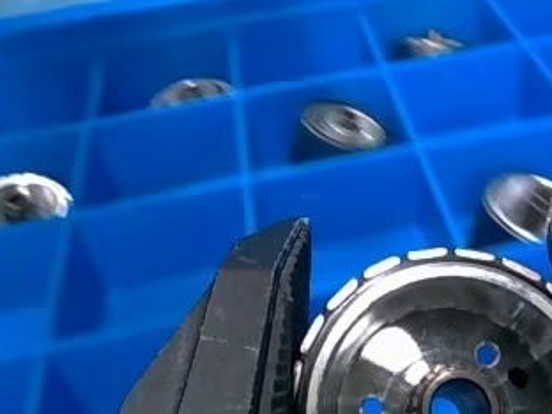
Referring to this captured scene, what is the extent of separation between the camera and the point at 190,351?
0.235 feet

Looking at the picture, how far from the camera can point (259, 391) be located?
67mm

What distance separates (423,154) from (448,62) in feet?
0.172

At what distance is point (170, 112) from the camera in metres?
0.249

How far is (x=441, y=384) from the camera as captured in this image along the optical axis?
3.04 inches

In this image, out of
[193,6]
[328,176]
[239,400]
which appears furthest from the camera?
[193,6]

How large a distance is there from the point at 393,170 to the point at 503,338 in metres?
0.140

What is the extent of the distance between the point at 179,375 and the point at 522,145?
0.174m

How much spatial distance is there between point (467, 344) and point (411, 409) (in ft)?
0.034

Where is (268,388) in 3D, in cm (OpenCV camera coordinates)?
(-0.1, 1.7, 6.8)

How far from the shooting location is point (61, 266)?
0.203 meters

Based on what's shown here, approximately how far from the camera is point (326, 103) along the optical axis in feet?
0.819

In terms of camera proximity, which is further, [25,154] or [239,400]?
[25,154]

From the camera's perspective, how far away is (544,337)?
0.252 feet

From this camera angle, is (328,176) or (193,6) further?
(193,6)

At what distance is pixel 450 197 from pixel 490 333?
143 millimetres

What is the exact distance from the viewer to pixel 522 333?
79 mm

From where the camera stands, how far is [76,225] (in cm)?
21.5

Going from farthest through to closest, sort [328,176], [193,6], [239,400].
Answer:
[193,6], [328,176], [239,400]

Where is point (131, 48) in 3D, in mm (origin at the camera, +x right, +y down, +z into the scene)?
(-57, -63, 282)

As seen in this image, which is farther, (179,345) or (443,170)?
(443,170)

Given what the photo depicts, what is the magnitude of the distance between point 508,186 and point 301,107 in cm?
8.1

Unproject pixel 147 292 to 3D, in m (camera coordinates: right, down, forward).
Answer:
(-0.039, 0.027, 0.225)
